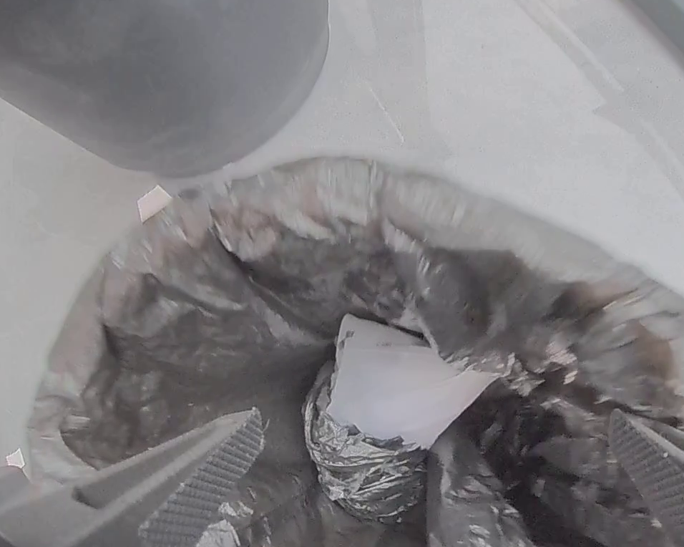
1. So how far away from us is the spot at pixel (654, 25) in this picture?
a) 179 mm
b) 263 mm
b)
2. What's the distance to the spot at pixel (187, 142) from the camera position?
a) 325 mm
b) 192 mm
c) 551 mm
a)
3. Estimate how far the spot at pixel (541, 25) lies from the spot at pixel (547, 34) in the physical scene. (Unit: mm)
14 mm
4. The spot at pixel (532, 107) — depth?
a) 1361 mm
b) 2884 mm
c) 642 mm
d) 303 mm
d)
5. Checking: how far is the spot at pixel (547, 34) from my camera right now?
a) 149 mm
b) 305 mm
b)
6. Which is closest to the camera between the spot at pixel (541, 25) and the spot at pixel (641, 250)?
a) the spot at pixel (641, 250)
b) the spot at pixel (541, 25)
a)
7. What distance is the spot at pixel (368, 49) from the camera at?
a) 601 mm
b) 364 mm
b)
